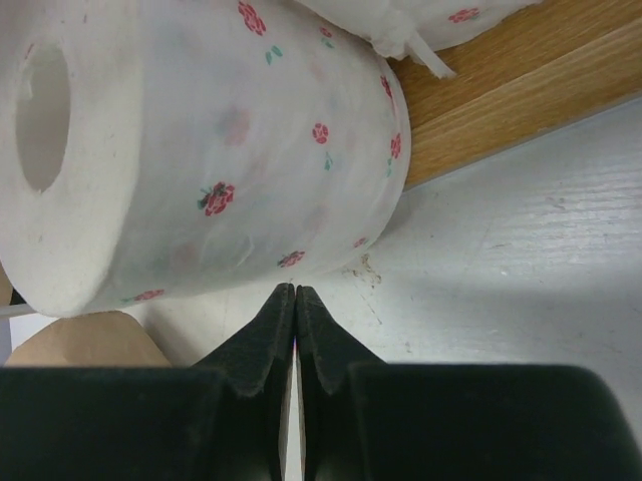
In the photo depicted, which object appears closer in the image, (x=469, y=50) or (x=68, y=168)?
(x=68, y=168)

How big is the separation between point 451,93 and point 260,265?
94 mm

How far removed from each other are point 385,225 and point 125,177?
11.2 centimetres

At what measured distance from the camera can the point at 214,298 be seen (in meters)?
0.271

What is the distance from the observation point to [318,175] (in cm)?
12.9

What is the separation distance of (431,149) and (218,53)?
9.6 centimetres

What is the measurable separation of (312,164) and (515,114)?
0.075 m

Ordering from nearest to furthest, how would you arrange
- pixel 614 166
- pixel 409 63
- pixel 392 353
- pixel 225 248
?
pixel 225 248 < pixel 614 166 < pixel 409 63 < pixel 392 353

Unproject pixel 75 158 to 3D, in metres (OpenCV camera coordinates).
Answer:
(-0.059, -0.020, 0.101)

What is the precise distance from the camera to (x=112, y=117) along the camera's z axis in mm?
90

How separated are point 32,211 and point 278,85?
7.8cm

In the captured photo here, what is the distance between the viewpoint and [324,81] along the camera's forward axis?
0.126m

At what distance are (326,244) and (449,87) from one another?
7.3 centimetres

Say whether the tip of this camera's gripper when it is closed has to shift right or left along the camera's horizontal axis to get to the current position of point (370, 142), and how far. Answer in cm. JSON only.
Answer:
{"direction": "right", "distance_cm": 2.6}

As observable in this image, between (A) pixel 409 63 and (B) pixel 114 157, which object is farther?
(A) pixel 409 63

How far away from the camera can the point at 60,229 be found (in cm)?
10.8

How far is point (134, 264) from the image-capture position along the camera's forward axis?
0.101m

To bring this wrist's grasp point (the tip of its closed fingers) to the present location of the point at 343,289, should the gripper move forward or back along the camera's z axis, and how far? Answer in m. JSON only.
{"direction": "forward", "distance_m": 0.062}

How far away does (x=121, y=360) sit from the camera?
0.820 feet

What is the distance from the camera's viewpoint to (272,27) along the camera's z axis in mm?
114

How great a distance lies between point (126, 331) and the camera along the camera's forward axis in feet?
0.902

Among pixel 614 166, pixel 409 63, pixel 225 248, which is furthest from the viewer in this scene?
pixel 409 63

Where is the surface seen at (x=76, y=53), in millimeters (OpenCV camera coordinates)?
(-57, -44, 99)

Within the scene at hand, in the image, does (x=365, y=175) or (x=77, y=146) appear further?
(x=365, y=175)

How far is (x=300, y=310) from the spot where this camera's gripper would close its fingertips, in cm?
3.3

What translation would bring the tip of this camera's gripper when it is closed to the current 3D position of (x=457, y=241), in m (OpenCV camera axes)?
(0.064, -0.018, 0.027)

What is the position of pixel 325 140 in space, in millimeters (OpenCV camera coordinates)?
(1, -29, 128)
